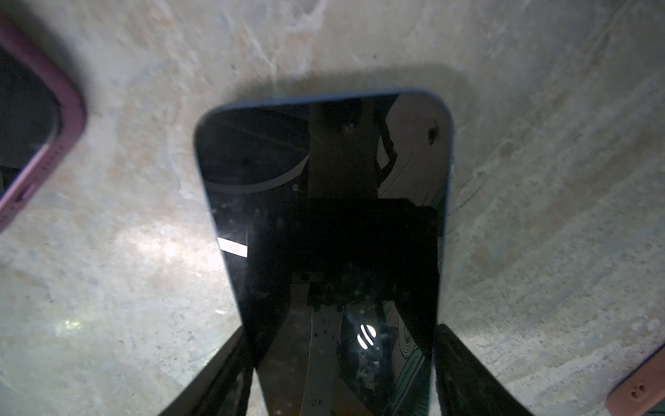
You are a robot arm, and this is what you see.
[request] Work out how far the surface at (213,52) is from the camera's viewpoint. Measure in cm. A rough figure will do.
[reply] About 6 centimetres from the camera.
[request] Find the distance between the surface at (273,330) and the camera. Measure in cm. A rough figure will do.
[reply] 8 centimetres or so.
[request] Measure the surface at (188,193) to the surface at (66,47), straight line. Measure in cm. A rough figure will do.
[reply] They're about 4 centimetres apart.
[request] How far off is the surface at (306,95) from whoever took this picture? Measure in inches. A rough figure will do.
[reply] It's about 3 inches away.
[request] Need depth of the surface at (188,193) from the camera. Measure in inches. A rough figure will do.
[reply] About 3 inches.
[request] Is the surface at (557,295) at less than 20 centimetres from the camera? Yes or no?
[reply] Yes
